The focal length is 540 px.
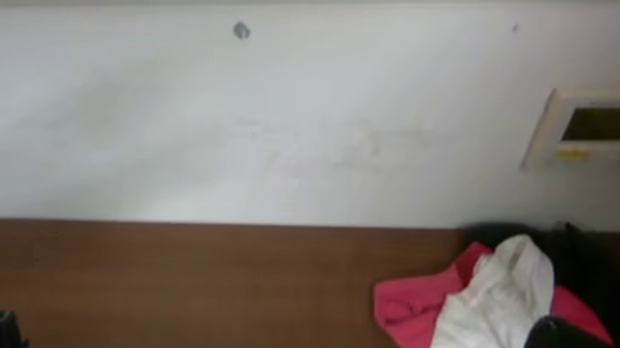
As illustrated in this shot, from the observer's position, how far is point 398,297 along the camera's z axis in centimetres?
70.6

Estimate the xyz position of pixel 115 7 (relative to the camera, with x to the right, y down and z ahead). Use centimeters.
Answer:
(-19.9, -17.0, 52.7)

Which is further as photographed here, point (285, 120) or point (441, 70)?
point (285, 120)

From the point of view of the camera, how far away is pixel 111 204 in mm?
767

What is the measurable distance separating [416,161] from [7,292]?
0.575 metres

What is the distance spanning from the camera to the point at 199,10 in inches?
20.87

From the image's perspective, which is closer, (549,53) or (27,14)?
(27,14)

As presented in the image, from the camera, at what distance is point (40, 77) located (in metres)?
0.593

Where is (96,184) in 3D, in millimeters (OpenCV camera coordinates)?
(-298, 15, 735)

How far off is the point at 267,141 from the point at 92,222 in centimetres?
32.1

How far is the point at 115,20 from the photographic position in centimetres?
53.7

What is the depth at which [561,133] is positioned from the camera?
0.650m

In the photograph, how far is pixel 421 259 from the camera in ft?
2.514

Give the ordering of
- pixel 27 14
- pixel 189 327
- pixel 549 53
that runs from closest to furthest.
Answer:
pixel 27 14, pixel 549 53, pixel 189 327

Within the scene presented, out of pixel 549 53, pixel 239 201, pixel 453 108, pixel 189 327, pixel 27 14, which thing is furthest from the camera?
pixel 239 201

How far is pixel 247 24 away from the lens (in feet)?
1.779

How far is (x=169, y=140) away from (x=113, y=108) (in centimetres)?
7.9

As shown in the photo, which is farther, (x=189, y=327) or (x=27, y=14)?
(x=189, y=327)

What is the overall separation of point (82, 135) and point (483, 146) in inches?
19.75

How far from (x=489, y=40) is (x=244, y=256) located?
1.397 ft

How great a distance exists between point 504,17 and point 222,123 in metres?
0.332

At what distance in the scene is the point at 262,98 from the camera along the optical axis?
0.617 m

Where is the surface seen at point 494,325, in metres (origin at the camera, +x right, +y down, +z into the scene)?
(0.218, 0.180, 0.665)
